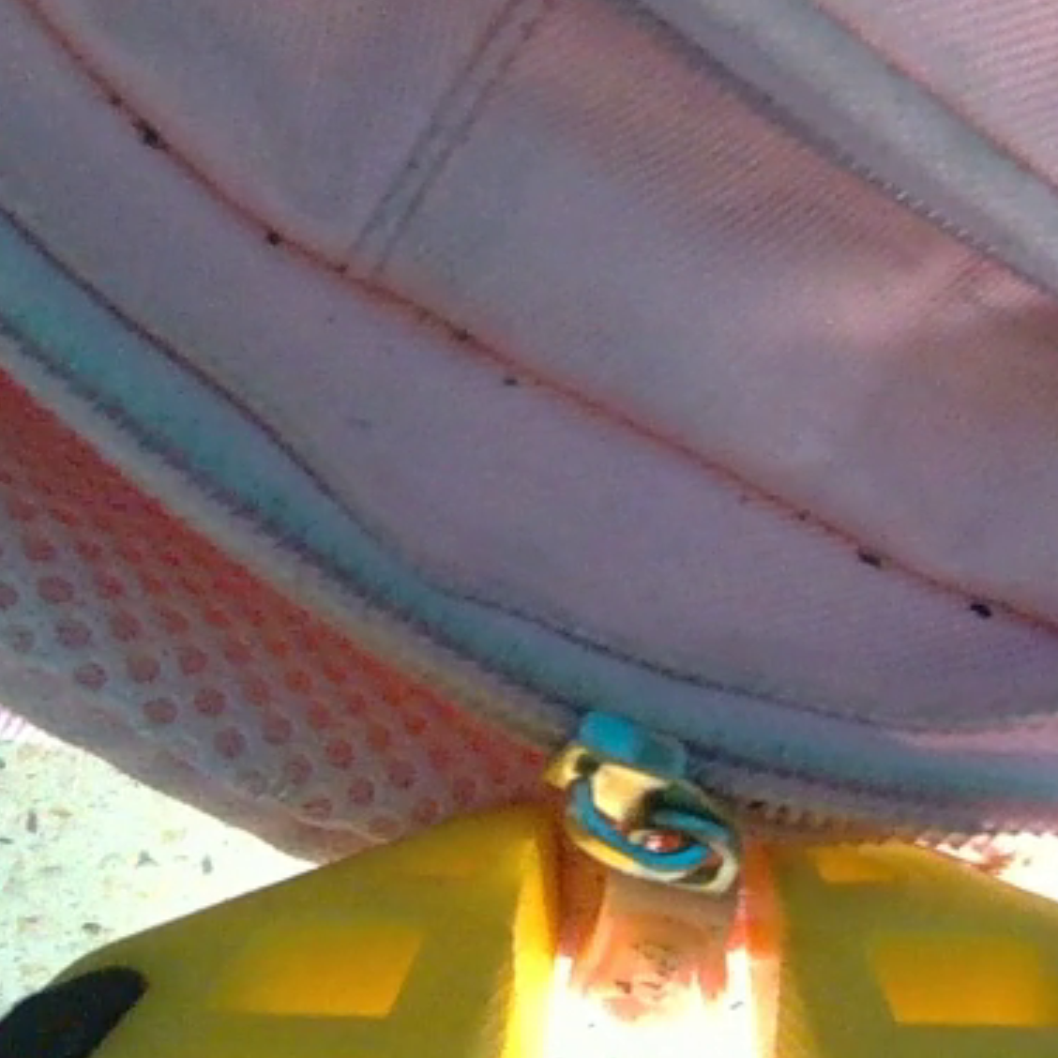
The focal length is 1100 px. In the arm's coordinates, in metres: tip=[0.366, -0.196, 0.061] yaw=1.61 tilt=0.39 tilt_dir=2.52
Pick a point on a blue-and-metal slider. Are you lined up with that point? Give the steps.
Blue-and-metal slider: at (642, 814)
Where the gripper would land: (647, 865)
Gap right in the picture ≈ -0.004 m
Gap up in the picture ≈ 0.010 m
Picture right, in the arm's axes = (cos(yaw), sin(yaw)) = (cos(1.61), sin(1.61)) = (-0.039, 0.999)
Picture up, in the arm's axes = (-sin(yaw), cos(yaw)) = (-0.999, -0.039)
Move = gap right * picture right + gap up * picture up = -0.004 * (-0.039, 0.999) + 0.010 * (-0.999, -0.039) = (-0.010, -0.004) m
New position = tip + move = (0.366, -0.196) + (-0.010, -0.004) = (0.356, -0.200) m
Length of the move = sqrt((-0.010)^2 + (-0.004)^2) = 0.011 m
Lined up (within 0.02 m)? 0.011 < 0.02, so yes
